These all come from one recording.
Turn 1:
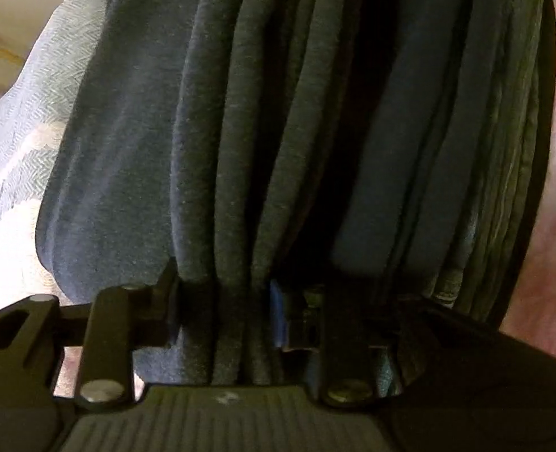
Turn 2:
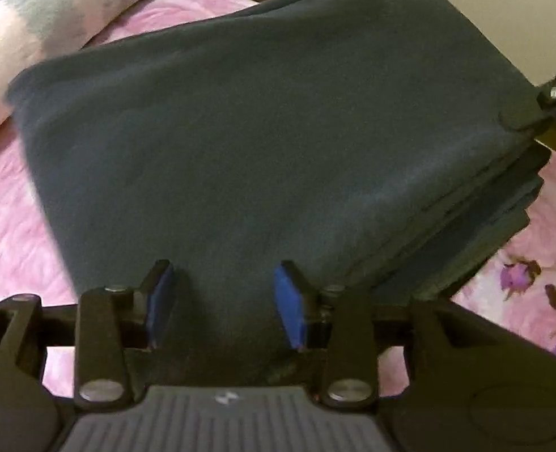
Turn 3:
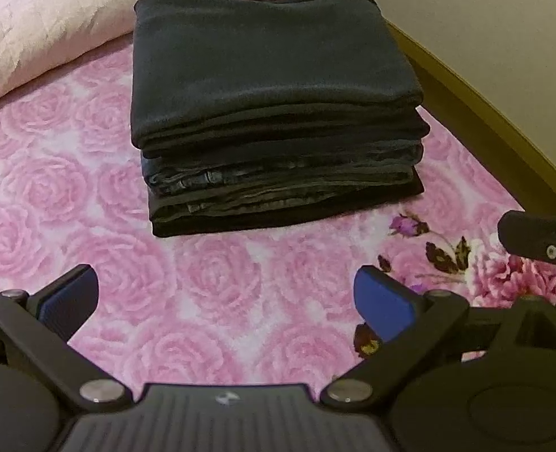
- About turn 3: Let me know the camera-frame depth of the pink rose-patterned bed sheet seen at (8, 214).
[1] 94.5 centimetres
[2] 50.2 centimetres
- [2]
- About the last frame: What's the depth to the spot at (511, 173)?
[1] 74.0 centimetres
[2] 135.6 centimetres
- [2]
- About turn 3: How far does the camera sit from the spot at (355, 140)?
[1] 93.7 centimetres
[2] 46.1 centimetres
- [2]
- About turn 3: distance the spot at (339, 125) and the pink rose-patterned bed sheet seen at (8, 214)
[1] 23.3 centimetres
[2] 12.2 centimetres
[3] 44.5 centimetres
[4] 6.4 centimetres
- [3]
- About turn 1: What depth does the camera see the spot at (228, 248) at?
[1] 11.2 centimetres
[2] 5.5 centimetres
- [1]
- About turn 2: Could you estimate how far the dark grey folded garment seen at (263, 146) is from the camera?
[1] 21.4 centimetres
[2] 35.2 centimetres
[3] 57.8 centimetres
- [1]
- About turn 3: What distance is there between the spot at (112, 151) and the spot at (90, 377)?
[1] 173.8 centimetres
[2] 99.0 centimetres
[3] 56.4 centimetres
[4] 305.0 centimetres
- [3]
